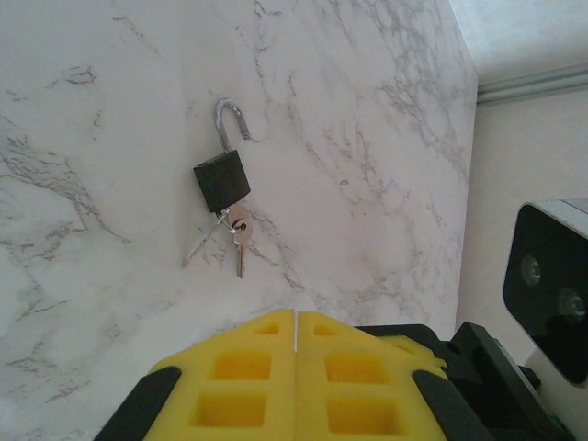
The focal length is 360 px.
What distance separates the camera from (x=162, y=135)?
0.191 metres

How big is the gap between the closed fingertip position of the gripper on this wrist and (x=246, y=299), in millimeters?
150

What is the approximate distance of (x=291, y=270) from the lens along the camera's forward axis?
275mm

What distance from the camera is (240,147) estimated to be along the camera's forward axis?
234 mm

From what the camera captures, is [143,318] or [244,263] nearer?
[143,318]

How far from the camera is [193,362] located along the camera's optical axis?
6.7 cm

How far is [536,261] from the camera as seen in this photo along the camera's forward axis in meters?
0.109

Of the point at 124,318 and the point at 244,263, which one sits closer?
the point at 124,318

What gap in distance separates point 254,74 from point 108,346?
0.185 m

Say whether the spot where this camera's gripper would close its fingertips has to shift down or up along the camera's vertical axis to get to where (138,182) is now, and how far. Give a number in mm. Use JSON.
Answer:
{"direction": "up", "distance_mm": 48}

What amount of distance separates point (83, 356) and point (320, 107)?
241 mm

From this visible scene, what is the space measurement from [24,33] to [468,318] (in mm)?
708

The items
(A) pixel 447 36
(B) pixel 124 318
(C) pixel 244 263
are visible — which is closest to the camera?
(B) pixel 124 318

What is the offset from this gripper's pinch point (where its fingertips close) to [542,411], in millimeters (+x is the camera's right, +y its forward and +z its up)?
(78, 18, -31)

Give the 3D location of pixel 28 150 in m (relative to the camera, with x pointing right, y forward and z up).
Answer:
(-0.108, 0.145, 0.028)

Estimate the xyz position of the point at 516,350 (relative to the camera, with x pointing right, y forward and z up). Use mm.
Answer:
(373, 592, -219)

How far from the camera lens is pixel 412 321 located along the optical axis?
0.469 m

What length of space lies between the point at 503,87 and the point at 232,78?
0.697 meters

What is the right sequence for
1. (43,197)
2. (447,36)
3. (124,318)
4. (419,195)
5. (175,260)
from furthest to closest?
1. (447,36)
2. (419,195)
3. (175,260)
4. (124,318)
5. (43,197)

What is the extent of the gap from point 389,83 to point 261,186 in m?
0.240

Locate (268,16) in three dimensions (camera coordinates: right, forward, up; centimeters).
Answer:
(-1.7, 25.3, 14.4)

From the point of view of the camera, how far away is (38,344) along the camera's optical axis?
0.149m

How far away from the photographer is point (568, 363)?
0.098 metres

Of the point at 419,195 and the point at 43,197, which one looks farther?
the point at 419,195

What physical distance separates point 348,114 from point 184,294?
0.740ft

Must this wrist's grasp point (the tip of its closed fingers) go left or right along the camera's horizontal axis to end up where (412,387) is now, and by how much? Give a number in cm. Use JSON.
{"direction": "right", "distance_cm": 1.9}

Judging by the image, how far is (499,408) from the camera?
4.53 inches
